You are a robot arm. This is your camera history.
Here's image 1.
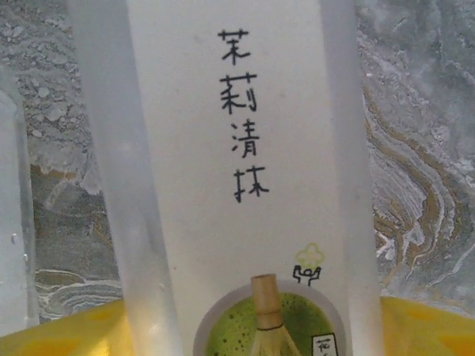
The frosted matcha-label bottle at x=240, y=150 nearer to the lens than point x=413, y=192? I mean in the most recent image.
yes

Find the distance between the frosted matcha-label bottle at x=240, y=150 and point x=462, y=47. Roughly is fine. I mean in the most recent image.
10 cm

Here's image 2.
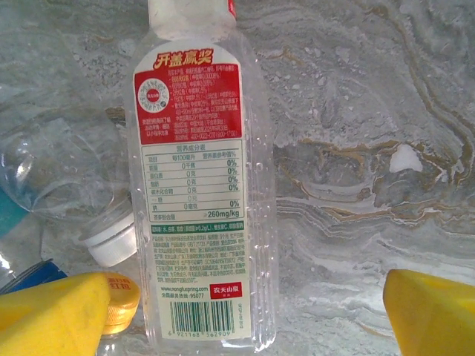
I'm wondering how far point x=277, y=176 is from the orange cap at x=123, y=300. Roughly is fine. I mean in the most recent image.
11 cm

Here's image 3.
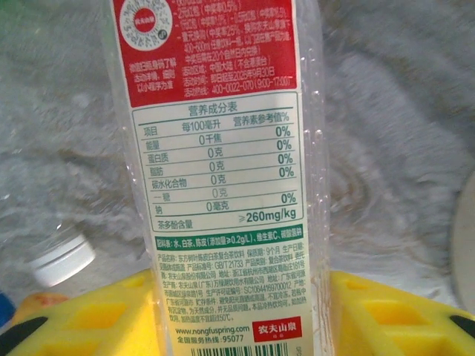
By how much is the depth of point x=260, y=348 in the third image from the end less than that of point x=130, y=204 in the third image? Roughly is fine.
14 cm

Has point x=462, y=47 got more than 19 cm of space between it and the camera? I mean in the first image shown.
no

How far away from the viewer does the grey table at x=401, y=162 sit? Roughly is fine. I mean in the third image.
26 cm

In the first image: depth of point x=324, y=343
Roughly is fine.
7 cm

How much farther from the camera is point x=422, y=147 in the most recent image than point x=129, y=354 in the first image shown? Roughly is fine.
19 cm

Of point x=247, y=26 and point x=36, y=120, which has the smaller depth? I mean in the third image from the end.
point x=247, y=26

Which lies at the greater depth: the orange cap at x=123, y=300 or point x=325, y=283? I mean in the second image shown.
point x=325, y=283

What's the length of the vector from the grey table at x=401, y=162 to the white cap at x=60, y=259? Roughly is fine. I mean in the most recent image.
27 cm

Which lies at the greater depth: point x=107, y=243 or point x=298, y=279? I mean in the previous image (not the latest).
point x=298, y=279

